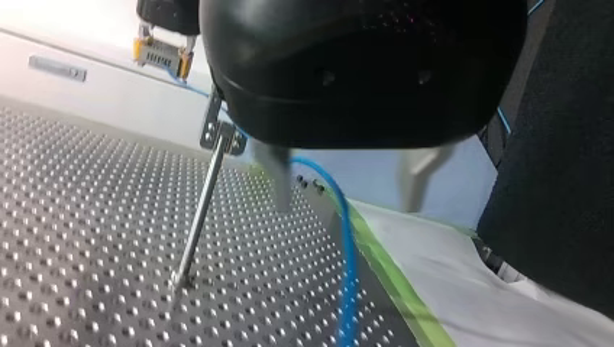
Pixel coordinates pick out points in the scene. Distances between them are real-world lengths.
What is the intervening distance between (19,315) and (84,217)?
0.139 m

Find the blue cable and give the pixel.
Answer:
(349,278)

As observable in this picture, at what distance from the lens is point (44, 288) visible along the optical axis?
0.895 ft

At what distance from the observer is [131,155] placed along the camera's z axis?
56.0 centimetres

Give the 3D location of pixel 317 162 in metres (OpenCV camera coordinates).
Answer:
(0.013, -0.056, 1.000)

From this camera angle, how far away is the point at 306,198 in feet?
2.131

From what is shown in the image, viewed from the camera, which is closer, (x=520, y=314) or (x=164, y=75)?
(x=520, y=314)

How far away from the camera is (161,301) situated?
300 millimetres

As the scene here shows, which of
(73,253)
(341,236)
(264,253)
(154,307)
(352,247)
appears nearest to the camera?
(154,307)

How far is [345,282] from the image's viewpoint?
0.425 meters

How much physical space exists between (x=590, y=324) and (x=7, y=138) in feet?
2.515

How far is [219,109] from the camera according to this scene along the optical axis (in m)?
0.293

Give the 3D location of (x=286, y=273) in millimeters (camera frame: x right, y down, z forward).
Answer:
(-24, 79, 399)

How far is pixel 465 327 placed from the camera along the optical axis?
0.437m

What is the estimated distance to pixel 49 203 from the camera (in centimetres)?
37.3

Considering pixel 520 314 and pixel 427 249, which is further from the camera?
pixel 427 249

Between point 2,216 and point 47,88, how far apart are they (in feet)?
2.684
